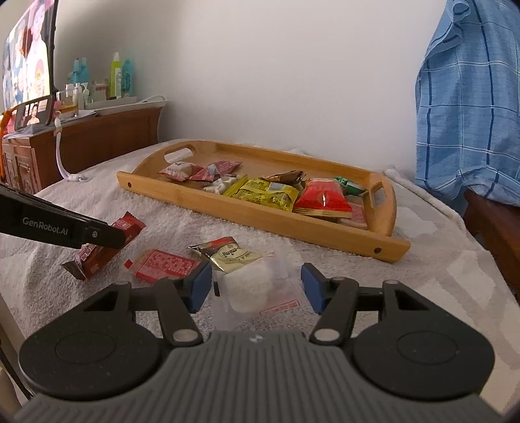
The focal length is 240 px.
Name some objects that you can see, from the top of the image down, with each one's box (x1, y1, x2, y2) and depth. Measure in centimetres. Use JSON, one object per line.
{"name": "yellow bottle", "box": [110, 52, 122, 98], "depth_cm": 66.1}
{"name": "blue bottle", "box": [78, 57, 89, 83], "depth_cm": 59.8}
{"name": "blue bottle", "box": [122, 59, 134, 97], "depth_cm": 69.7}
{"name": "blue bottle", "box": [71, 59, 80, 85], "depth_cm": 56.6}
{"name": "wooden tray", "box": [117, 140, 410, 262], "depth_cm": 20.9}
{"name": "red snack packet", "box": [189, 160, 242, 182], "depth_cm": 33.1}
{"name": "pink snack packet", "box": [158, 161, 203, 182], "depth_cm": 31.8}
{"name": "gold snack packet", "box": [262, 170, 306, 186], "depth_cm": 31.9}
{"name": "green snack packet", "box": [333, 177, 367, 196], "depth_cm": 32.5}
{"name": "yellow snack packet", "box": [229, 179, 299, 212], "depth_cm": 26.6}
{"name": "red snack packet", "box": [294, 179, 352, 213], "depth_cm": 25.8}
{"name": "red snack packet", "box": [61, 212, 146, 280], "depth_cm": 16.4}
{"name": "red snack packet", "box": [124, 249, 198, 283], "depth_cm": 19.3}

